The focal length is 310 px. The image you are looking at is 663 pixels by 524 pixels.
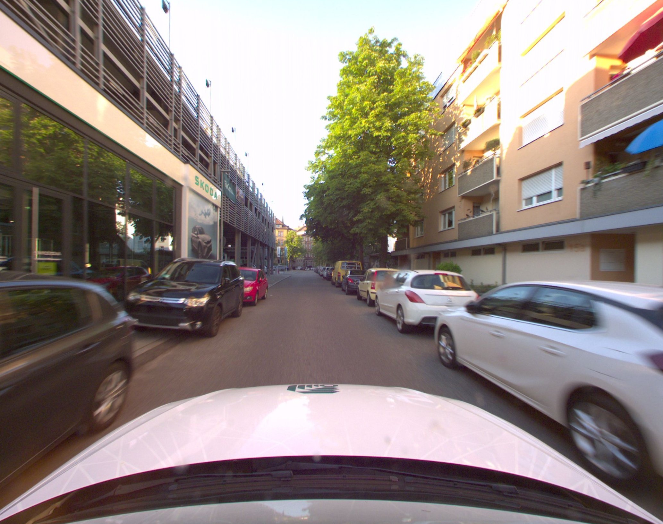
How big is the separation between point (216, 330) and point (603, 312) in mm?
6372

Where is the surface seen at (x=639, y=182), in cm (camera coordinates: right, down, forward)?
(843, -216, 928)

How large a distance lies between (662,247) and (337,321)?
8.98m

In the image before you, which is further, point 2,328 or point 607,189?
point 607,189

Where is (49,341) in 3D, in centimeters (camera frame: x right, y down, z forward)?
(-206, 57, 211)

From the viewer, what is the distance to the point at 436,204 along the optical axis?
23632 millimetres

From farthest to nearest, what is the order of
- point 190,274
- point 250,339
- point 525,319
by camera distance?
point 190,274 → point 250,339 → point 525,319

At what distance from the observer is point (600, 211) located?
10.4 metres

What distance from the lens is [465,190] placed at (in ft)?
61.4

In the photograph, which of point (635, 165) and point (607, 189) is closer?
point (635, 165)

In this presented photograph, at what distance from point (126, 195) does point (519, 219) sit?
15.6m

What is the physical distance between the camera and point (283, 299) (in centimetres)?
1389

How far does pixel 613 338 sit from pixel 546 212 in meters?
12.6

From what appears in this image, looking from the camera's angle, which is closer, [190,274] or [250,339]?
[250,339]

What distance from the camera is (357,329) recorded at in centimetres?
744

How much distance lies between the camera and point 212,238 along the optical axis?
55.8 feet

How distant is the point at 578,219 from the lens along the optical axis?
35.3 feet

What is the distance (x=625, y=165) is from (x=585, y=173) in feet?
5.96

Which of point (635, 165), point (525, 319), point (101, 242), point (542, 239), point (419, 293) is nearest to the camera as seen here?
point (525, 319)

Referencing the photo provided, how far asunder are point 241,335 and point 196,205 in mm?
10010

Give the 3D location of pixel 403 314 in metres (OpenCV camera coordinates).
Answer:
(1.59, 1.18, 7.17)

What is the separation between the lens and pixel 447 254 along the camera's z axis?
22.1m

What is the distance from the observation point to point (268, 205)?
41.9 meters
